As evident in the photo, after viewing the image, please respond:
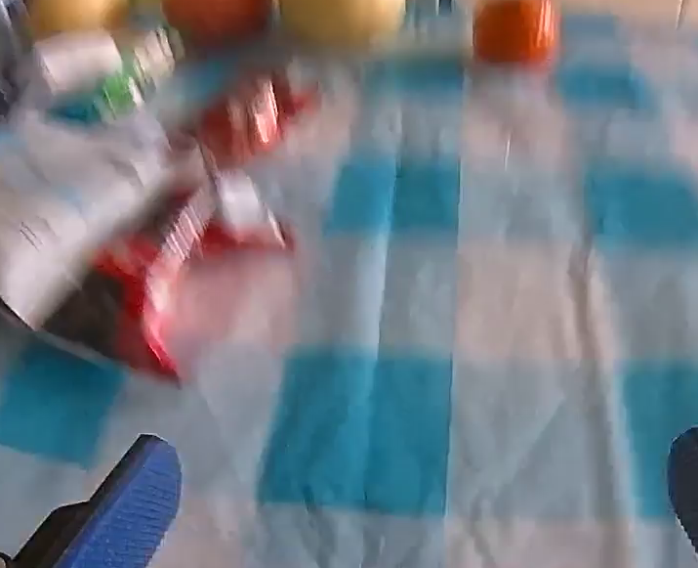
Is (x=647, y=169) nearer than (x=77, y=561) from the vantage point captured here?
No

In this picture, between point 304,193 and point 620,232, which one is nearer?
point 620,232

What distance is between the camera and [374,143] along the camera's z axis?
0.917ft

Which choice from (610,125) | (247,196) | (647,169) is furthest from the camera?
(610,125)

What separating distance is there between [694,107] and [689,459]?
0.27 m

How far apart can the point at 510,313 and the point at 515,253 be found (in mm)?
30

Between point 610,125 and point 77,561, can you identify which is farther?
point 610,125

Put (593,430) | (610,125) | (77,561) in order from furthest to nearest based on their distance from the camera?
(610,125)
(593,430)
(77,561)

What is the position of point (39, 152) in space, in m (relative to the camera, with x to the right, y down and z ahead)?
(-0.131, -0.053, 0.224)

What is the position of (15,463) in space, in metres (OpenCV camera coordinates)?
(-0.114, 0.059, 0.173)

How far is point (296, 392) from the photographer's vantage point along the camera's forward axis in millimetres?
187

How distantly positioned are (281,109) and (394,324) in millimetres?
128

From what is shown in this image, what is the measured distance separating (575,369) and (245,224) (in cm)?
12.5

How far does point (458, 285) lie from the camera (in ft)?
0.70

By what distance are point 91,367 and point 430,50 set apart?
26.9 centimetres

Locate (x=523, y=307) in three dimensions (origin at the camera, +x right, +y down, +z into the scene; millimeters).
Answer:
(60, 8, 202)

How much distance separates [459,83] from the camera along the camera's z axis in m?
0.32

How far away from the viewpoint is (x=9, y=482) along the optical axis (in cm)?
16.8

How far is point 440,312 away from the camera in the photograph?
0.20 meters

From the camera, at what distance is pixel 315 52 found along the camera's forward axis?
1.171 feet

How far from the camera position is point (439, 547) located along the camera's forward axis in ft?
0.48

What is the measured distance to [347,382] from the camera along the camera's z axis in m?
0.19
